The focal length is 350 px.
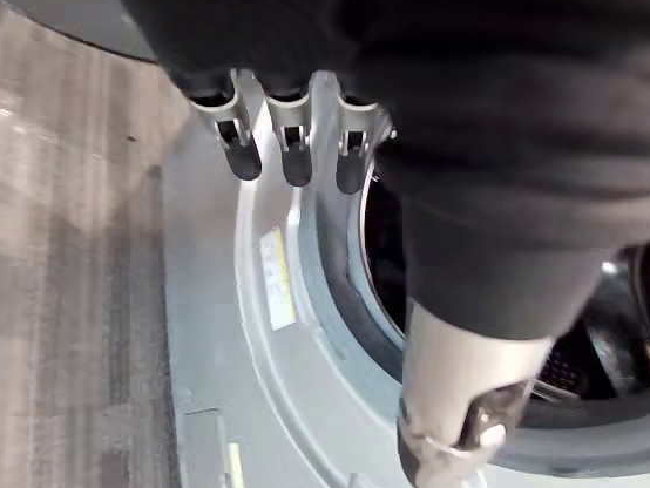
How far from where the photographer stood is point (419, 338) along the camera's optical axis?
2.89 inches

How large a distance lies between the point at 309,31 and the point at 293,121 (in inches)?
4.70

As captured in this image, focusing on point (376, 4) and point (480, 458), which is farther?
point (480, 458)

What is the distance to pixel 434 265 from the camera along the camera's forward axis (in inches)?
2.47

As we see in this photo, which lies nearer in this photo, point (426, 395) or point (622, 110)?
point (622, 110)

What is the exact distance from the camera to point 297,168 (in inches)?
8.89

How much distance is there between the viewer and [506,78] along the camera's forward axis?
44mm

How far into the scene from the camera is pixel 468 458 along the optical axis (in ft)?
0.285

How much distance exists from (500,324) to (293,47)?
60 mm

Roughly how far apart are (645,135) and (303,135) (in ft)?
0.525

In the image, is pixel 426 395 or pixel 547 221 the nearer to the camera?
pixel 547 221

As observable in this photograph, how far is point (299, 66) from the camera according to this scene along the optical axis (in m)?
0.066

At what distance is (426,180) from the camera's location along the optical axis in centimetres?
5.5

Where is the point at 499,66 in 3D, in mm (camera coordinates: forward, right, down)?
(44, 22, -22)

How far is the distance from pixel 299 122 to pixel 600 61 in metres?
0.148

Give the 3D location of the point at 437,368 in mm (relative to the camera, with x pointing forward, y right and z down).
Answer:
(73, 23, 26)

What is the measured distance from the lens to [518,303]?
0.193 feet

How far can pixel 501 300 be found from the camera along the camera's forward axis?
59mm

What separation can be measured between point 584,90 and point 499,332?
0.130 ft

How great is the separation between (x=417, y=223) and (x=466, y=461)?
0.068 m

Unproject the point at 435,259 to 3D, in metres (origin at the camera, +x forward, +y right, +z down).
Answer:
(0.062, 0.020, 0.003)
